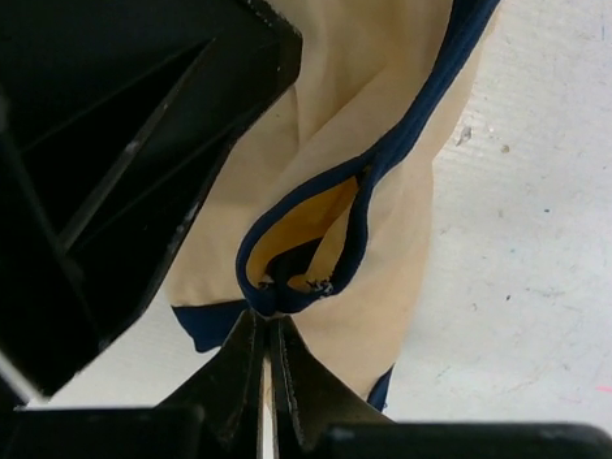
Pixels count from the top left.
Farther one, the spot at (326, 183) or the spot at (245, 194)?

the spot at (245, 194)

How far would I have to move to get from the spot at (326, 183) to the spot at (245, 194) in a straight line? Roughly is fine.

4 cm

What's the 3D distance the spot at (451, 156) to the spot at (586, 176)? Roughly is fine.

5 cm

